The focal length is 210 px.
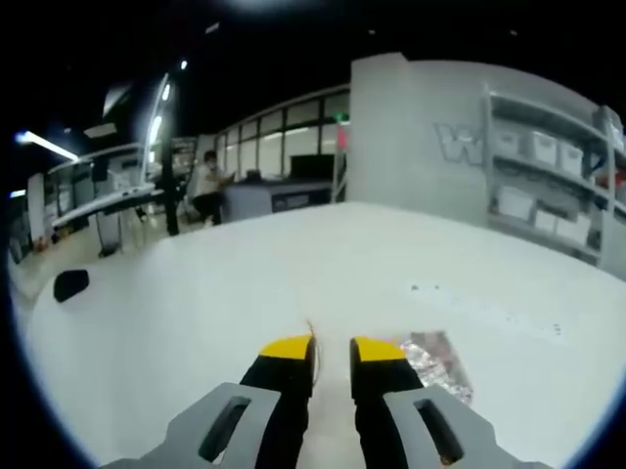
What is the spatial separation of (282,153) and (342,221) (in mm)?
3889

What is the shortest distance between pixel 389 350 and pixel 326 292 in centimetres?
16.5

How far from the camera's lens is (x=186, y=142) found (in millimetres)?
3462

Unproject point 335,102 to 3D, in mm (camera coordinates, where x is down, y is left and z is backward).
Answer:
(-2428, -143, -2981)

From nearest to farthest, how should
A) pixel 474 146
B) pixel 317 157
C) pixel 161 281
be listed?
pixel 161 281 → pixel 474 146 → pixel 317 157

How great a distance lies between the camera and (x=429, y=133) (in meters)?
1.938

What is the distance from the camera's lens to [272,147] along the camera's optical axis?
4062 mm

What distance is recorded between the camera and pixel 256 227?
52.6cm

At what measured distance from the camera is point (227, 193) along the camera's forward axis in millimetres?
2289

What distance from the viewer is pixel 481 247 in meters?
0.436

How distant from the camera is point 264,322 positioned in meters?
0.188

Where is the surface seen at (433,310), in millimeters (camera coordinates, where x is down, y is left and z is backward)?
(79, -125, -211)

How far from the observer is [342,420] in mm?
97

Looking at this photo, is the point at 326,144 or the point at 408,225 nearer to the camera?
the point at 408,225

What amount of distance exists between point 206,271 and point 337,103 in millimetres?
3638

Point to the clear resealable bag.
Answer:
(442, 360)

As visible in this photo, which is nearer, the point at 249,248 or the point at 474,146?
the point at 249,248

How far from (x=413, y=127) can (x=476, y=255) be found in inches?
87.89

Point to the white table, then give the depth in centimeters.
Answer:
[245,283], 25.6 centimeters
